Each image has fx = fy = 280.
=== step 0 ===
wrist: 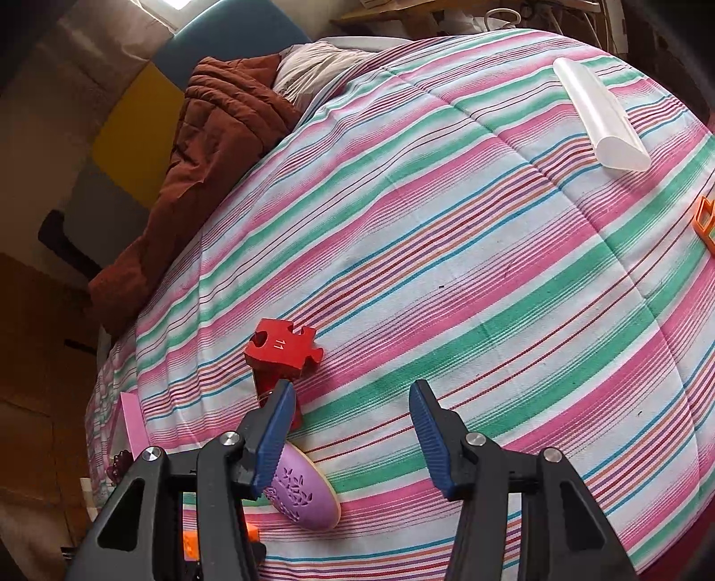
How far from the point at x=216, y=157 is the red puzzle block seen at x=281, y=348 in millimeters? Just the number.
295
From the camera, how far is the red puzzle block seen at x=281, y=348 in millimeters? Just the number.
163
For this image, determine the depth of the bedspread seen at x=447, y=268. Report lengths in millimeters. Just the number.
154
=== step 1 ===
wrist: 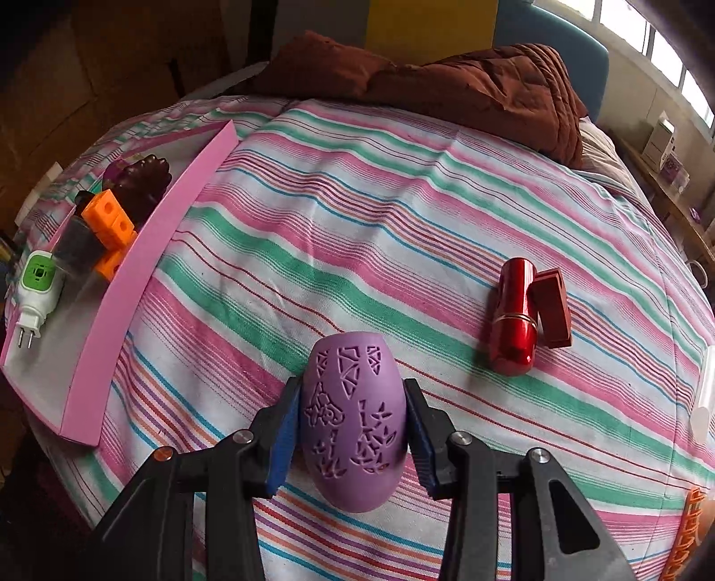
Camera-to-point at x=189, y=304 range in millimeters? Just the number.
141
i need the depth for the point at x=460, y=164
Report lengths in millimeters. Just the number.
219
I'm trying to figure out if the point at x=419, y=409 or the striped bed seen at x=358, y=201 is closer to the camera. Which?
point at x=419, y=409
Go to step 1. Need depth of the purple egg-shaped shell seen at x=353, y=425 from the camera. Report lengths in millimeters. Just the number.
91
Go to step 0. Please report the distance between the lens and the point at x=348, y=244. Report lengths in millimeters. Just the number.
195
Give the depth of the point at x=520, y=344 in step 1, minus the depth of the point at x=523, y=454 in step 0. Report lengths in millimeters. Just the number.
46
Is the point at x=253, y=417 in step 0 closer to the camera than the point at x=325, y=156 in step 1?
Yep
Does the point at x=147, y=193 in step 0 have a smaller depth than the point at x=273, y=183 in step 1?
Nope
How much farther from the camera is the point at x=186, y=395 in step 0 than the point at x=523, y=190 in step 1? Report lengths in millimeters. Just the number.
33
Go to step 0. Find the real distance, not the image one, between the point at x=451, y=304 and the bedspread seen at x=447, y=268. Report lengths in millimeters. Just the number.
23
